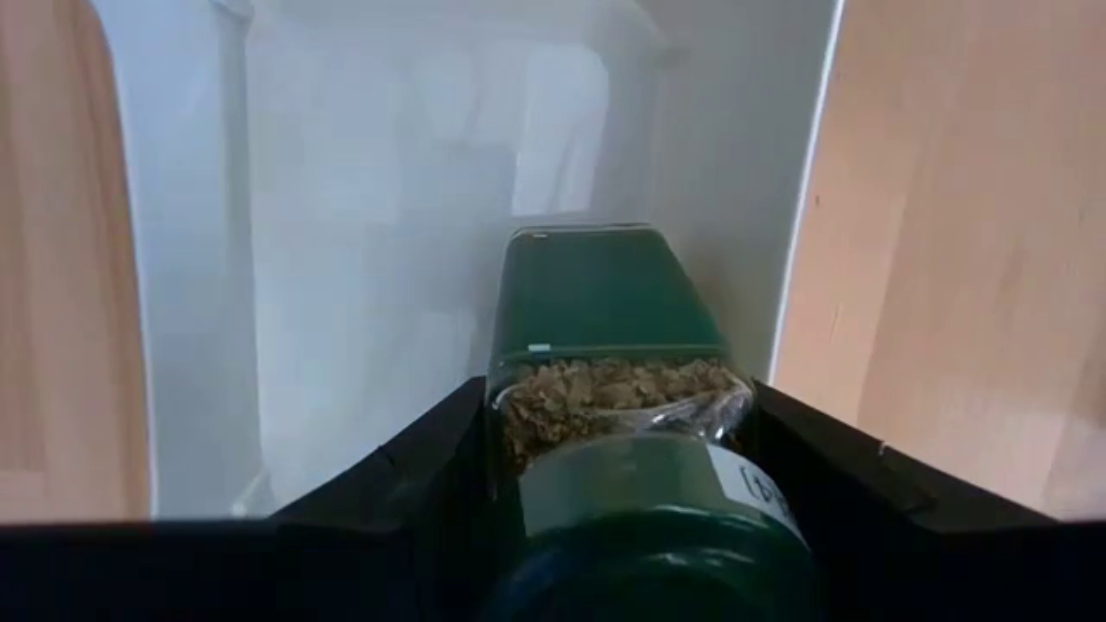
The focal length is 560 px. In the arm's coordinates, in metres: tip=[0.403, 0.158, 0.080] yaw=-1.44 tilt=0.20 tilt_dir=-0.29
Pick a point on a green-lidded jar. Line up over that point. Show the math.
Green-lidded jar: pixel (650, 536)
Going straight down, the gripper lands at: (608, 405)
Offset right in the image ~ -0.003 m
Offset up in the image ~ 0.001 m
Image right, in the arm's axes = (cos(yaw), sin(yaw)) = (cos(-1.44), sin(-1.44)) = (0.130, -0.991)
Image up, in the arm's axes = (-sin(yaw), cos(yaw)) = (0.991, 0.130)
Move = offset right * image right + offset up * image up = -0.003 * (0.130, -0.991) + 0.001 * (0.991, 0.130) = (0.001, 0.003) m
Target = tip + move = (0.403, 0.158) + (0.001, 0.003) = (0.404, 0.161) m
Distance to move = sqrt(0.001**2 + 0.003**2) = 0.003 m
Lined up before moving (within 0.02 m)? 0.003 < 0.02, so yes
